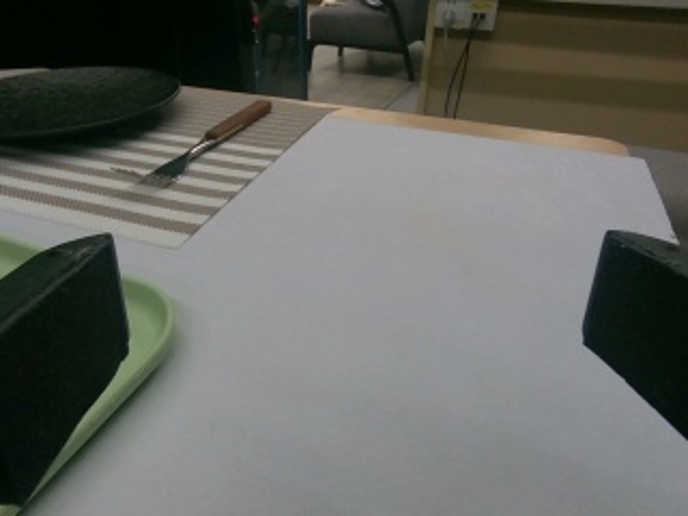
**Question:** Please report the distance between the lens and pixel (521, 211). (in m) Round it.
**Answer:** 0.30 meters

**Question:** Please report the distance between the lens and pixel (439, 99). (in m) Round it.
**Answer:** 1.53 meters

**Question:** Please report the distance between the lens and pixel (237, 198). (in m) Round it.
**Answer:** 0.31 meters

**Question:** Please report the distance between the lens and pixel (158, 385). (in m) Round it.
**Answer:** 0.18 meters

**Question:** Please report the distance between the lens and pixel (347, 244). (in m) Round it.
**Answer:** 0.27 meters

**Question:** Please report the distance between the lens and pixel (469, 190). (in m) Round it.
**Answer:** 0.33 meters

